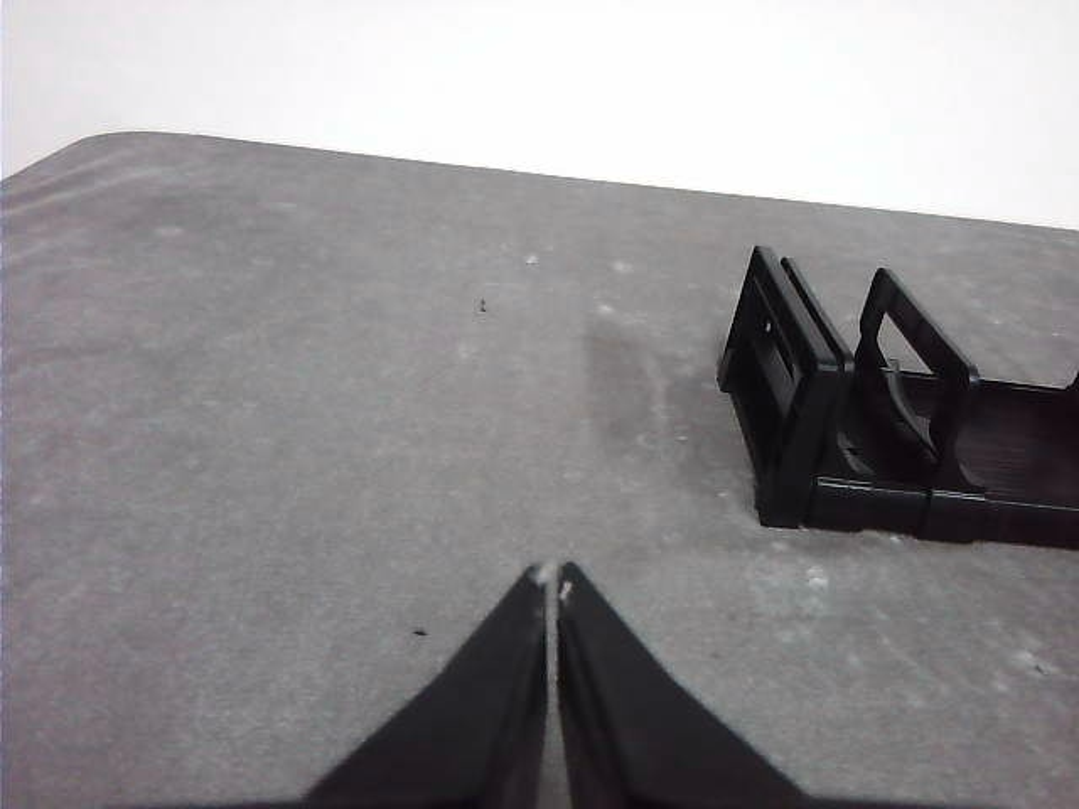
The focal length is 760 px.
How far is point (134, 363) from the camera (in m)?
0.37
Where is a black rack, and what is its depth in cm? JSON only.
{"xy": [938, 454], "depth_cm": 32.7}
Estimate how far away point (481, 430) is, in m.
0.36
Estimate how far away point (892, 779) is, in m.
0.23
